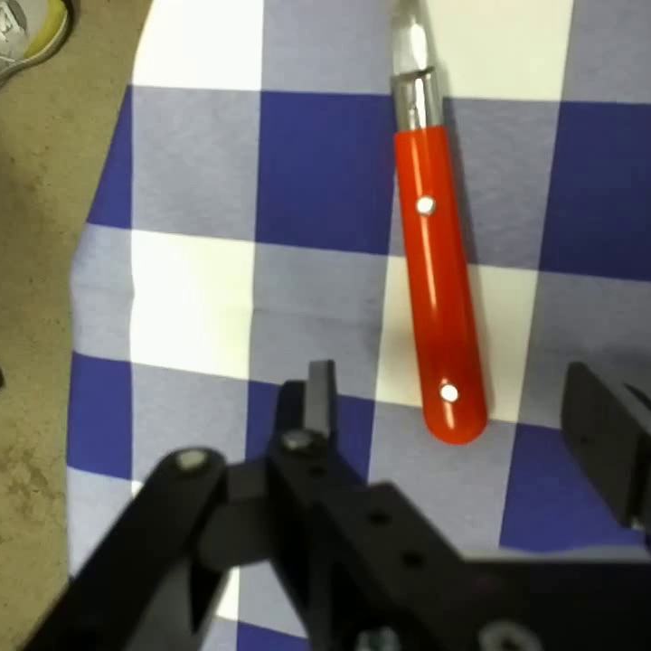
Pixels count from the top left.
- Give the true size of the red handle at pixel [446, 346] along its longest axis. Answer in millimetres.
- 86 millimetres
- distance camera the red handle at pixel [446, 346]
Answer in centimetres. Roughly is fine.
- 18 centimetres
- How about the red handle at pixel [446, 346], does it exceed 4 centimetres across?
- Nope
